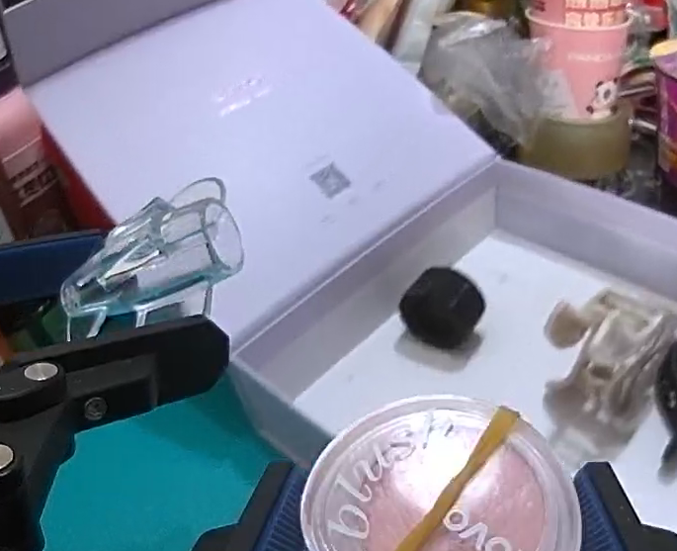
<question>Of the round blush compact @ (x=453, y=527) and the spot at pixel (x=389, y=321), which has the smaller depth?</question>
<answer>round blush compact @ (x=453, y=527)</answer>
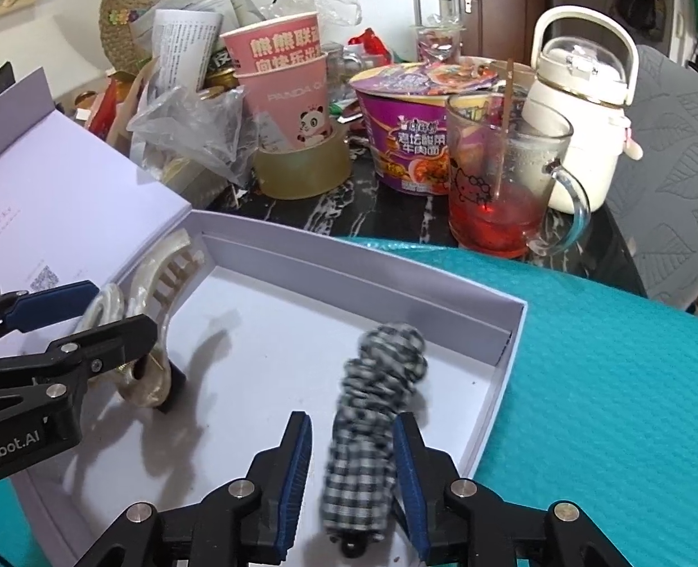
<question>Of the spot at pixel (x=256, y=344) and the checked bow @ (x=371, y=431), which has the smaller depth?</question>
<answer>checked bow @ (x=371, y=431)</answer>
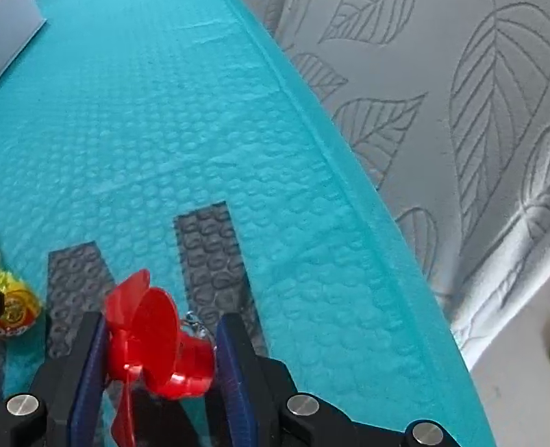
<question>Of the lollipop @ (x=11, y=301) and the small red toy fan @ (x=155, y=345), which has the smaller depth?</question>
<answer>small red toy fan</answer>
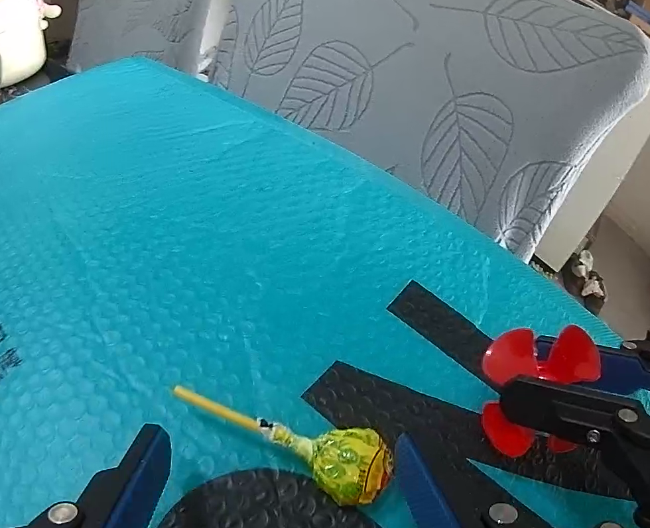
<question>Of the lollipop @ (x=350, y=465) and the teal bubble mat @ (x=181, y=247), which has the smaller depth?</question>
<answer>lollipop</answer>
